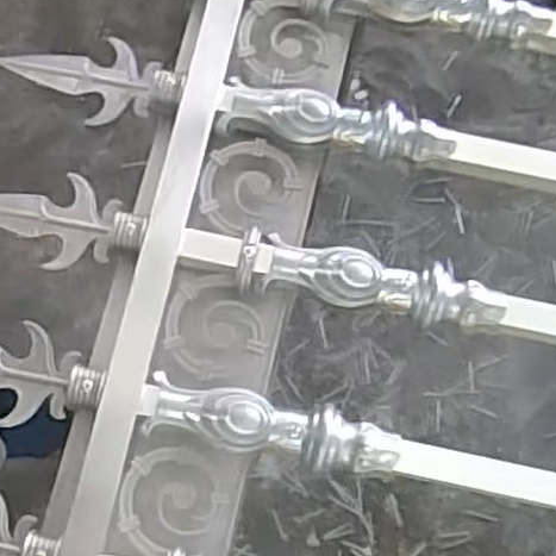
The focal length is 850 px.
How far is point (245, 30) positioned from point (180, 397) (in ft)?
1.099

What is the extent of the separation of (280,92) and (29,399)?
33.2 cm

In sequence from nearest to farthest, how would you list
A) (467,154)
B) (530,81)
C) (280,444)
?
1. (280,444)
2. (467,154)
3. (530,81)

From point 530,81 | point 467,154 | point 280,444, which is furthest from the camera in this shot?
point 530,81

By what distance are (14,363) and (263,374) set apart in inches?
7.86

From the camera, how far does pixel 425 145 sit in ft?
2.428

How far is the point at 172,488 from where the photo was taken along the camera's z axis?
64.9cm

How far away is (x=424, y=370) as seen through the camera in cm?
136.2

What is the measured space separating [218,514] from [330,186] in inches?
33.68

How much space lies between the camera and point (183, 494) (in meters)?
0.649

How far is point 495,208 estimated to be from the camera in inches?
57.00

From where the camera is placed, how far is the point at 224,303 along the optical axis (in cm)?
69.9

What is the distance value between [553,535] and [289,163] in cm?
84.8

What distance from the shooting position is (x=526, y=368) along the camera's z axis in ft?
4.462

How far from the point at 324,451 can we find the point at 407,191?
844 mm

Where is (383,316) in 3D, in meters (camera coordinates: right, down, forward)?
(0.169, 0.064, 1.376)

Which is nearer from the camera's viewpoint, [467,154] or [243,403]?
[243,403]

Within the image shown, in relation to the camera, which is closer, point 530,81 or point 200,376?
point 200,376

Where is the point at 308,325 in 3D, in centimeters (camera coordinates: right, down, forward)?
(4.9, 7.8, 136.7)

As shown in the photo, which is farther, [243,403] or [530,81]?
[530,81]

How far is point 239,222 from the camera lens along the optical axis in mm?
737

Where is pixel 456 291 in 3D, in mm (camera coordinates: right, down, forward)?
(144, 12, 696)

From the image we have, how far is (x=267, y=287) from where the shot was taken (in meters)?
0.708
